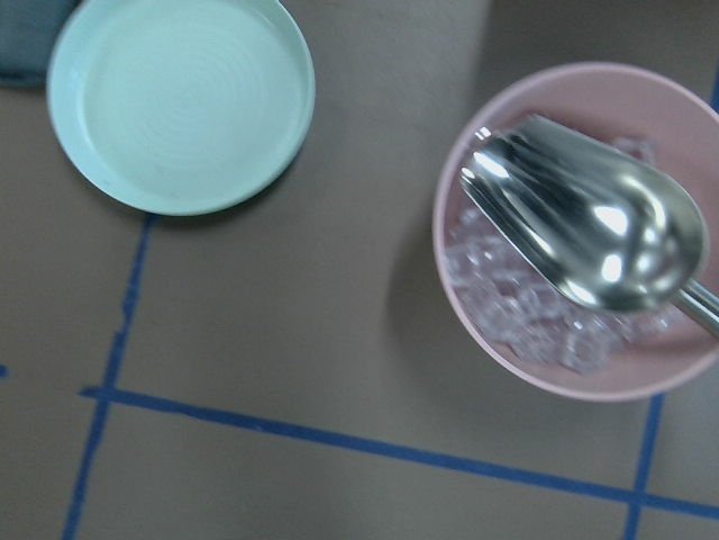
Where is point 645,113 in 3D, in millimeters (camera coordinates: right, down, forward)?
(184, -101, 336)

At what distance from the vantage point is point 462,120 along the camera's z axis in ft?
1.309

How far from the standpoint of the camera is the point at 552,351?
340mm

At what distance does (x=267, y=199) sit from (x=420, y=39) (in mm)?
171

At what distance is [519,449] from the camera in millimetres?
387

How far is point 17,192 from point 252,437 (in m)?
0.247

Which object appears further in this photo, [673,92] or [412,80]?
[412,80]

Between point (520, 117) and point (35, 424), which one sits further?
point (35, 424)

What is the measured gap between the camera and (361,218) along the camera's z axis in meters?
0.390

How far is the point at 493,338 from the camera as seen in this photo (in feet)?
1.113

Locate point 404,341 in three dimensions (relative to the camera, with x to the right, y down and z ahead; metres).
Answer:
(0.033, 0.054, 0.387)

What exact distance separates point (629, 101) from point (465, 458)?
27.0 cm

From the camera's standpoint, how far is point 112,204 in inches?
15.02

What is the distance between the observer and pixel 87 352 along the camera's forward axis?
374 mm

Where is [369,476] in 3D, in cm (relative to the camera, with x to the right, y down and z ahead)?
(0.6, 15.2, 38.0)

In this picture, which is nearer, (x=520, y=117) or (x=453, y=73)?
(x=520, y=117)

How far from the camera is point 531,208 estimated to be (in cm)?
31.4

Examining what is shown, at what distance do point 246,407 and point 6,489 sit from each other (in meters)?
0.177

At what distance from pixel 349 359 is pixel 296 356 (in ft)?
0.130

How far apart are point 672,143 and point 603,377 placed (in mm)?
160

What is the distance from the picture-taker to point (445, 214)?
0.324m
